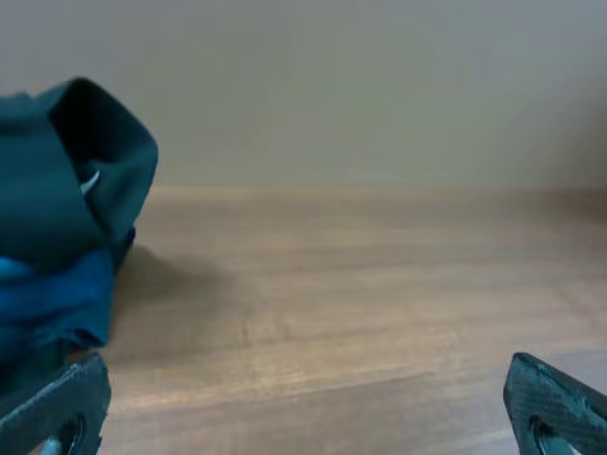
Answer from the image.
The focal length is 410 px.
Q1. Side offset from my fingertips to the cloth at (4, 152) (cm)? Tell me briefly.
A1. About 19.5 centimetres left, I think.

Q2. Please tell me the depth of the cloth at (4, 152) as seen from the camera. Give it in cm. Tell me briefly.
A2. Approximately 25.9 centimetres.

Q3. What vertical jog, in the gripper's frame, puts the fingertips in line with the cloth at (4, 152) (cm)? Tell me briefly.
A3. I'd say 0.2 centimetres up.

